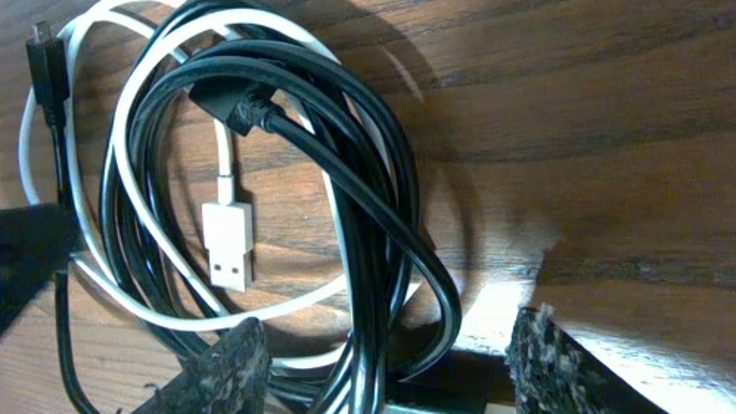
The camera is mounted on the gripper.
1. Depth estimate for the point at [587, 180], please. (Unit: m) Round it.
It's 0.09 m away.
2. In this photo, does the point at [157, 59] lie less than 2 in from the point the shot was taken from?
no
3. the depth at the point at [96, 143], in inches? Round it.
The point at [96, 143] sits about 7 in away.
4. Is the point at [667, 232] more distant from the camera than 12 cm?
no
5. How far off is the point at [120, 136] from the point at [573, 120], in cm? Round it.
Close to 11 cm.
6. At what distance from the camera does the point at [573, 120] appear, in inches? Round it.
Around 4 in.
